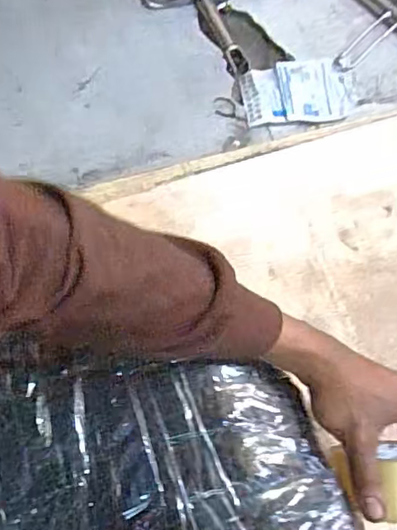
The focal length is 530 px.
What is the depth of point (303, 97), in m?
0.816
